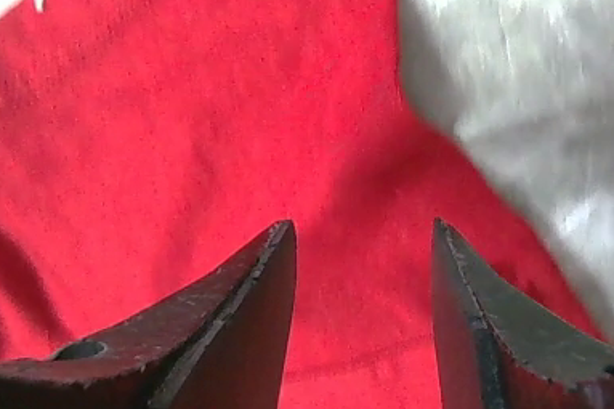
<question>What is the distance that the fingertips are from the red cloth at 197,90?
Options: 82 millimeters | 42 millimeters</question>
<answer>82 millimeters</answer>
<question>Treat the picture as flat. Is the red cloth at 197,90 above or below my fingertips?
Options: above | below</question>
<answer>above</answer>
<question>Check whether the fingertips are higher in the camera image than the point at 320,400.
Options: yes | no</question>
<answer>yes</answer>
